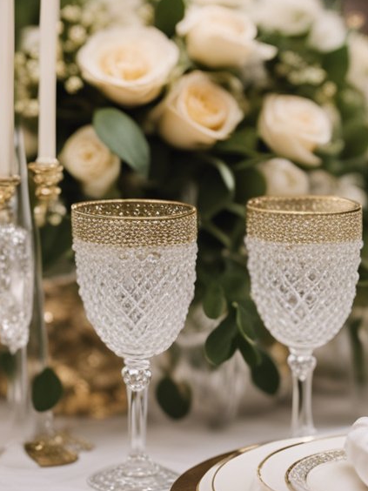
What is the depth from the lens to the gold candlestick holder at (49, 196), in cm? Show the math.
Edges: (45, 161), (51, 224)
Real size across the line of sight ≈ 6.8 cm
Size in pixels = √((51 - 45)² + (224 - 161)²) = 63 px
Focal length ≈ 1210 px
Distance from the camera = focal length · real size / size in pixels = 1210 · 6.8 / 63 = 130.6 cm
